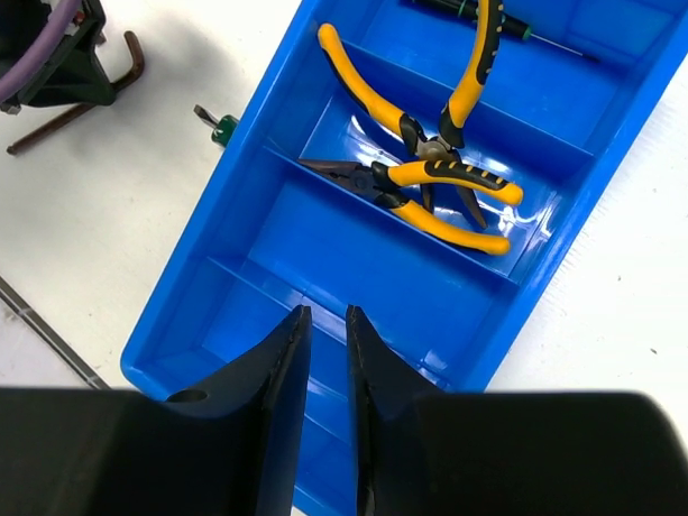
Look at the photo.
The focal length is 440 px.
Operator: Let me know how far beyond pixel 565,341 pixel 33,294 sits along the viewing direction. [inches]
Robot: 4.2
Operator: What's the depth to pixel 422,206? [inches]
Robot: 12.0
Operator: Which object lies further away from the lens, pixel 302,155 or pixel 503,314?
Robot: pixel 302,155
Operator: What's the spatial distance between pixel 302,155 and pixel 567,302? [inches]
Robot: 8.6
